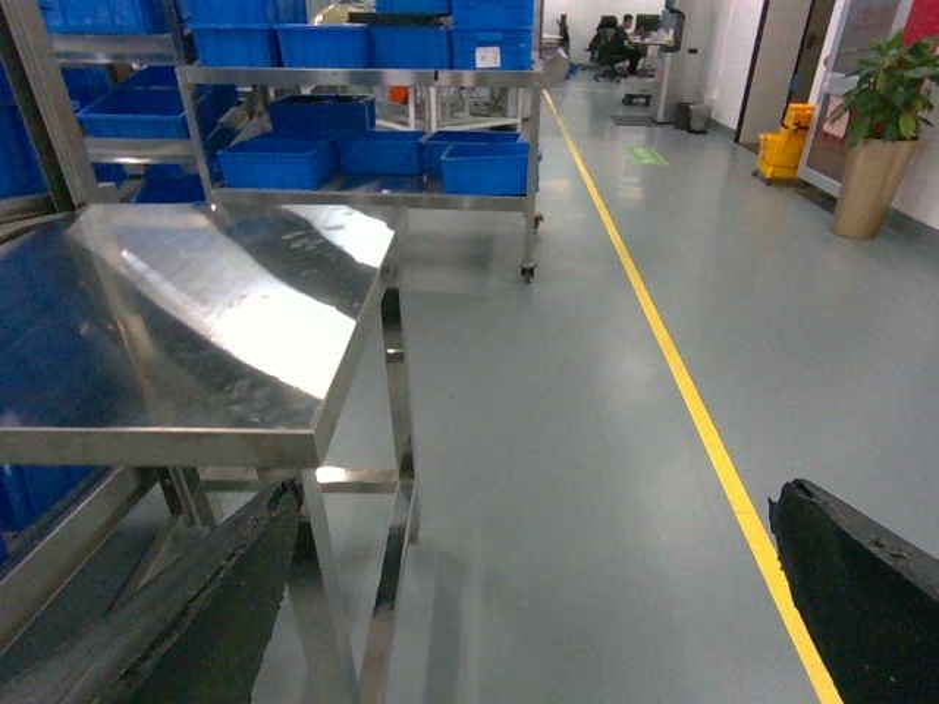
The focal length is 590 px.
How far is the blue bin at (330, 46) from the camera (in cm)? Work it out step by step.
Real size ≈ 34.0 cm
Edge pixels: (280, 45), (367, 47)
Size in pixels = √((367 − 280)² + (47 − 45)²) = 87 px
Depth = focal length × real size / size in pixels = 590 × 34.0 / 87 = 230.6 cm
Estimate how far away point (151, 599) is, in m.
0.070
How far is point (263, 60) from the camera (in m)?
2.378
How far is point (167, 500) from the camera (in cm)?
132.4
